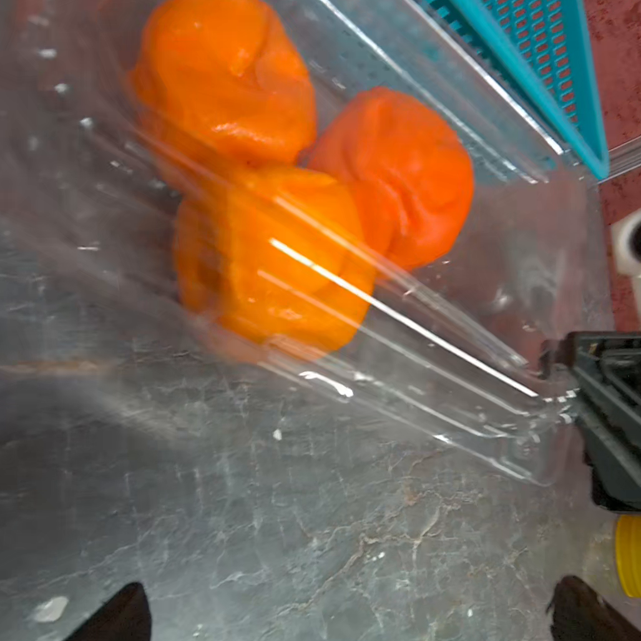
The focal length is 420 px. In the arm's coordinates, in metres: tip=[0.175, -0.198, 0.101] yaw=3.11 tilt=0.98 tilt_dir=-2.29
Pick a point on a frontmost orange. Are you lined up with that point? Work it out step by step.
Frontmost orange: at (221, 82)
Where the gripper would land if it went straight down: (178, 543)
Gap right in the image ≈ -0.025 m (measured parallel to the ground, though from here the point appears right of the landing spot)
Gap up in the image ≈ 0.143 m
Image right, in the arm's axes = (cos(yaw), sin(yaw)) = (cos(3.11), sin(3.11)) = (-1.000, 0.032)
Image up, in the arm's axes = (-sin(yaw), cos(yaw)) = (-0.032, -1.000)
Move = gap right × image right + gap up × image up = -0.025 × (-1.000, 0.032) + 0.143 × (-0.032, -1.000) = (0.020, -0.144) m
New position = tip + move = (0.175, -0.198) + (0.020, -0.144) = (0.195, -0.342) m
Distance to move = √(0.020² + (-0.144)²) = 0.145 m
Lined up (within 0.02 m)? 0.145 ≥ 0.02, so no
